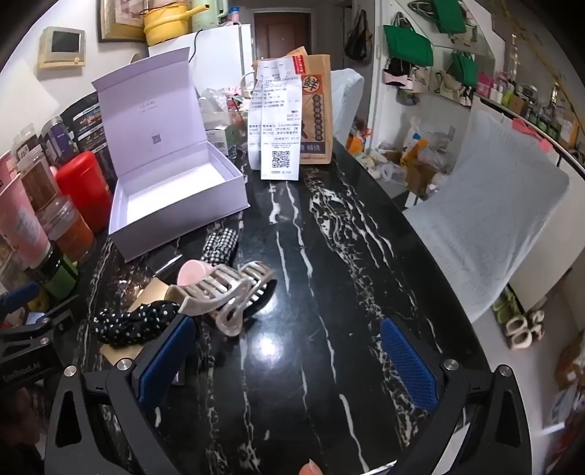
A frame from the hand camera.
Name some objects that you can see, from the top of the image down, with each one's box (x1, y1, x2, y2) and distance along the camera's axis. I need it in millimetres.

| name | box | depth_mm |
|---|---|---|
| brown paper bag | [287, 47, 333, 164] | 407 |
| white open gift box | [93, 48, 249, 262] | 430 |
| white paper receipt | [258, 57, 302, 180] | 379 |
| white paper receipt | [248, 79, 263, 170] | 370 |
| black white checkered scrunchie | [201, 228, 238, 265] | 267 |
| brown paper bag | [100, 277, 169, 365] | 191 |
| black polka dot scrunchie | [90, 300, 180, 346] | 144 |

